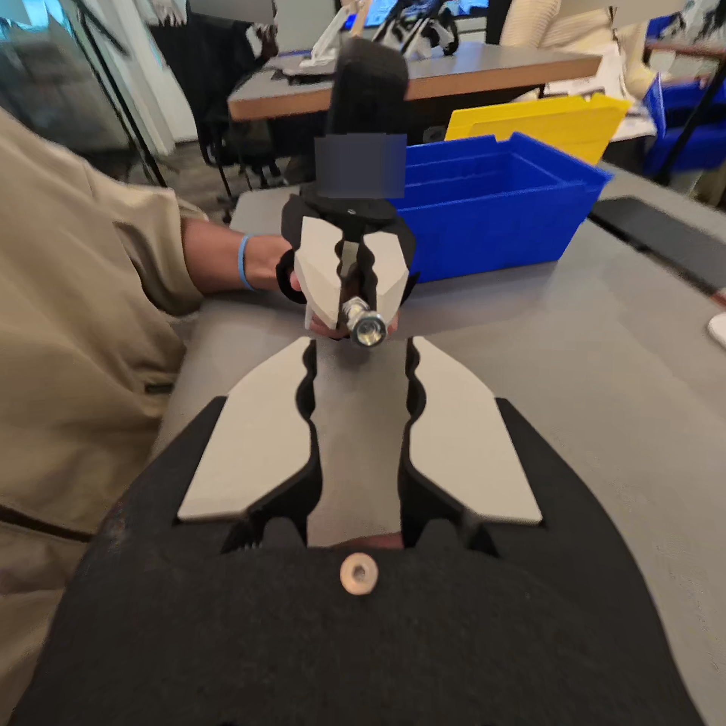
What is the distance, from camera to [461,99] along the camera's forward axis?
648 mm

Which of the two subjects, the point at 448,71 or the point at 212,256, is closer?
the point at 212,256

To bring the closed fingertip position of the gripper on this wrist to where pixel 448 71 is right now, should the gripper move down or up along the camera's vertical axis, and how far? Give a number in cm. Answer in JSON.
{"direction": "up", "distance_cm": 59.5}

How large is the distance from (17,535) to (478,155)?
2.144 feet

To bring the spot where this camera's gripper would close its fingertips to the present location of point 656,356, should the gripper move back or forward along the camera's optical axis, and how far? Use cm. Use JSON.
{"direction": "forward", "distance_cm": 14.4}

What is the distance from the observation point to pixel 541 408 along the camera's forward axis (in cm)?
26.1

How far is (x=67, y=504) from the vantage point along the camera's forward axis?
234 millimetres

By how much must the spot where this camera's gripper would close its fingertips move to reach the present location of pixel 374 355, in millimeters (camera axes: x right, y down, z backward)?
(12, 2, -175)

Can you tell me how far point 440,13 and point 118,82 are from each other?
4447mm

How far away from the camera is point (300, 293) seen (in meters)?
0.263

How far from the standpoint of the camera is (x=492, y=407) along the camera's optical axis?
8.9cm

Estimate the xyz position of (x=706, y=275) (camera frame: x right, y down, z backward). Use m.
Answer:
(0.405, -0.103, -0.359)

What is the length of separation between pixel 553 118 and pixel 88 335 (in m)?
0.732

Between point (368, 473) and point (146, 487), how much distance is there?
187 millimetres

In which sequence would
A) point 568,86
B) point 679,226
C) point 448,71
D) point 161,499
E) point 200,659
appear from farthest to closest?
point 568,86 → point 448,71 → point 679,226 → point 161,499 → point 200,659

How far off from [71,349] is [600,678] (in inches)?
13.32

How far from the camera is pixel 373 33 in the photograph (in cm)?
278.7

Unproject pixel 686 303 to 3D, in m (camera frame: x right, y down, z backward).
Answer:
(0.353, -0.065, -0.332)

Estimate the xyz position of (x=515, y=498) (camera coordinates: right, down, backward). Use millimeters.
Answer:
(32, 29, -65)

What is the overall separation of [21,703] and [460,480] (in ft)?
0.247

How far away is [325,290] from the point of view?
0.542 ft

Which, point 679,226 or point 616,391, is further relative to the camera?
point 679,226

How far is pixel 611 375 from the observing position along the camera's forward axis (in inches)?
10.91

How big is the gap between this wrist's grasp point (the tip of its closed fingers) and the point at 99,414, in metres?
0.260

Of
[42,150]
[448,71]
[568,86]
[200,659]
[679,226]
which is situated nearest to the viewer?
[200,659]

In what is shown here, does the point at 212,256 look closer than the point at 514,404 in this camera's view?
No

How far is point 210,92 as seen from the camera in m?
1.721
